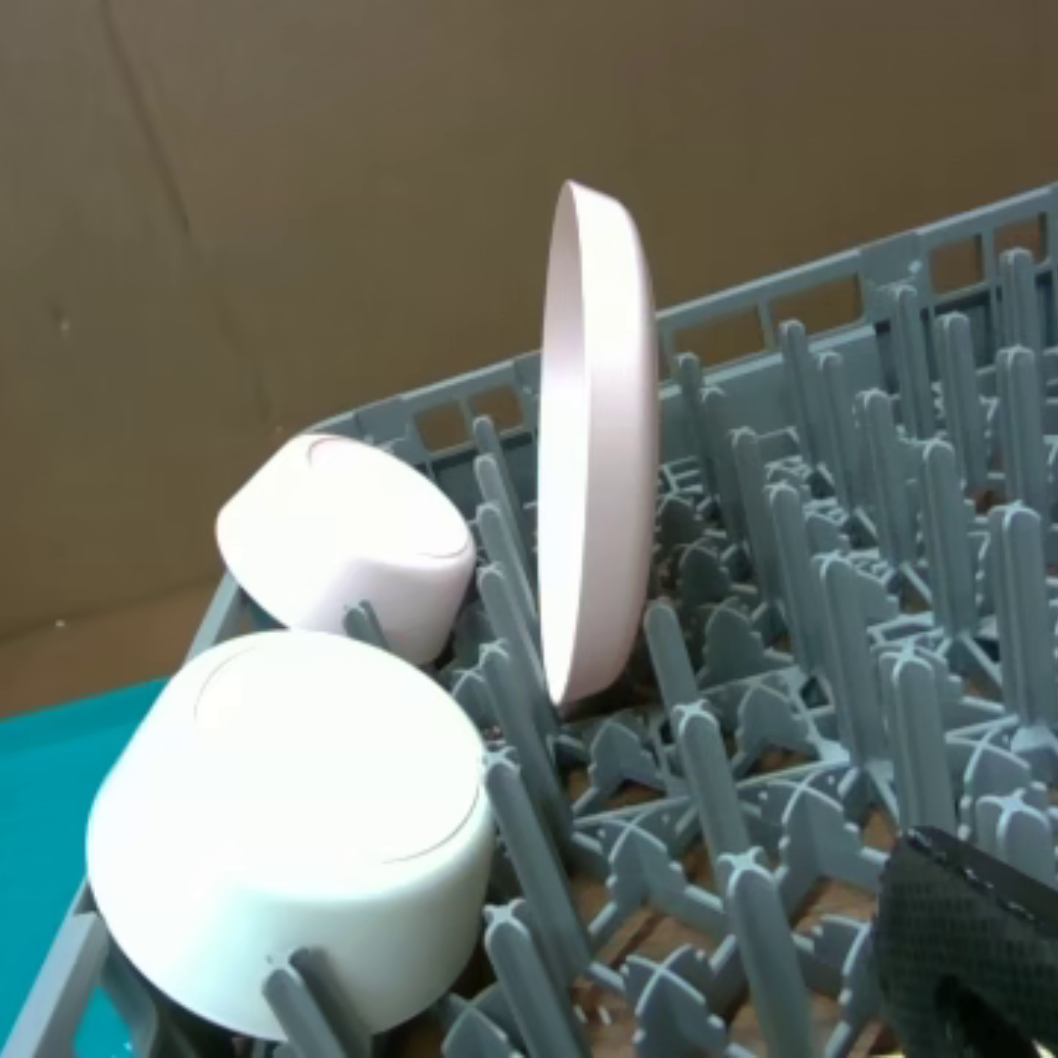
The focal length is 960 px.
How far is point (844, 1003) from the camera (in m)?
0.243
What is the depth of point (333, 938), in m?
0.226
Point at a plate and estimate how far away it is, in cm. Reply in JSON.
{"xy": [603, 442], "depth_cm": 26.2}
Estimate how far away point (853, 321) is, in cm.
51.1
